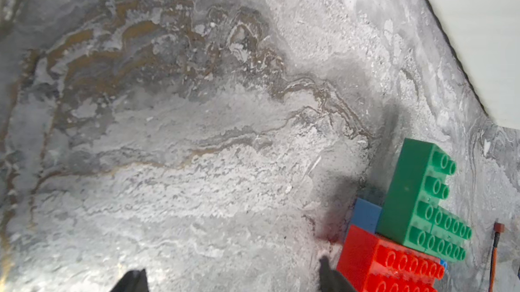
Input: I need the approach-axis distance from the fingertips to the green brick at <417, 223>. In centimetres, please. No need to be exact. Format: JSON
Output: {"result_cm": 8}
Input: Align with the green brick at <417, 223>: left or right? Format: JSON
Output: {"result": "right"}
